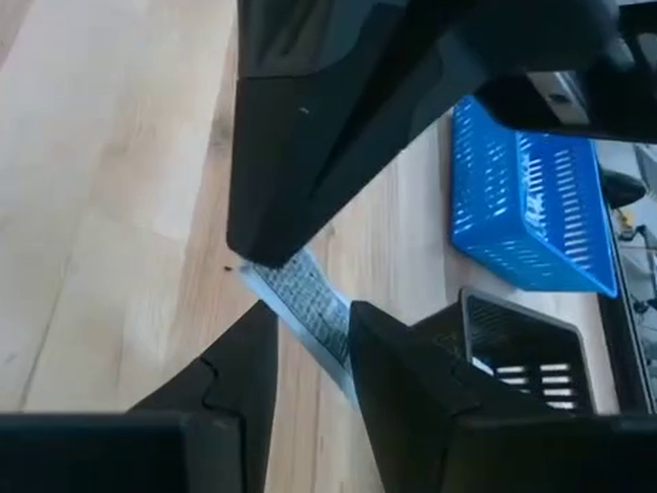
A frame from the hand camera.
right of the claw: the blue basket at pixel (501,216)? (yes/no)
yes

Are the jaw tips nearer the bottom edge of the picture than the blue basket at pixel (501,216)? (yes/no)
yes

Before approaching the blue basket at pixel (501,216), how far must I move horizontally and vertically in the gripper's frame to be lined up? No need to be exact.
0.13 metres right, then 0.03 metres down

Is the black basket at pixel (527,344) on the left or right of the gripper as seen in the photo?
right

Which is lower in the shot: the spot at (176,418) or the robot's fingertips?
the spot at (176,418)

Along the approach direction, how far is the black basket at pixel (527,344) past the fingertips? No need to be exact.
0.13 metres

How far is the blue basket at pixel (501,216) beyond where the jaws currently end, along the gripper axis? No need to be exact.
0.16 metres

